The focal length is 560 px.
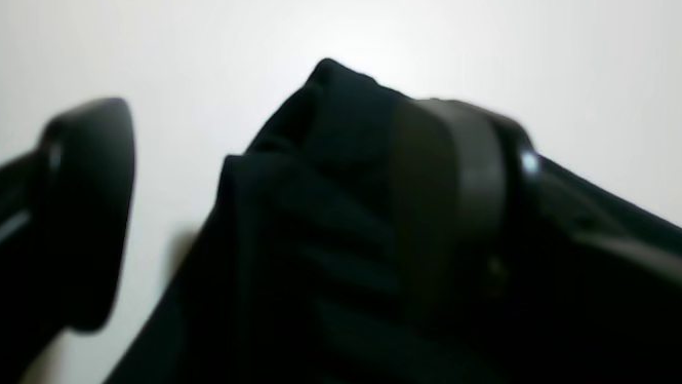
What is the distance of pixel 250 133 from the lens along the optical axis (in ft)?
0.631

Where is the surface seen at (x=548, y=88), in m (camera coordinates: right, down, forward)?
(0.078, -0.040, 0.224)

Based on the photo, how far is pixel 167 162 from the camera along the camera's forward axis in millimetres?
184

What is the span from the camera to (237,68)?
19.8cm

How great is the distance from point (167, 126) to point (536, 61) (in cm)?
14.4

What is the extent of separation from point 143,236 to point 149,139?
34mm

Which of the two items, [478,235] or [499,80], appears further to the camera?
[499,80]

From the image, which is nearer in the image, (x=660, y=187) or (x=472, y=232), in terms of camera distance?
(x=472, y=232)

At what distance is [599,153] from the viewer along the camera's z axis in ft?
0.726

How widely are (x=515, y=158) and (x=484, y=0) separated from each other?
167mm

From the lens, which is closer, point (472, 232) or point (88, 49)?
point (472, 232)

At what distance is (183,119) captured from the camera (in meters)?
0.189

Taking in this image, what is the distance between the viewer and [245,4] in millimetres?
206

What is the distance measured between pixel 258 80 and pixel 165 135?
39 mm

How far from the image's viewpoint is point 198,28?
19.9cm

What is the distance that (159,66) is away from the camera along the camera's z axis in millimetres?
192

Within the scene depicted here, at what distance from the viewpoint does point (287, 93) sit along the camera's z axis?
200mm

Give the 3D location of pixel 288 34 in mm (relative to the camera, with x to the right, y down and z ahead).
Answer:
(-20, -59, 207)

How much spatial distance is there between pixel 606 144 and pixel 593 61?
0.035 m

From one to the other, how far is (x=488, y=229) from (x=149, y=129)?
13.7cm

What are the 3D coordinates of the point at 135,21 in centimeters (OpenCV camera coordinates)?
(-7.5, -6.3, 19.5)
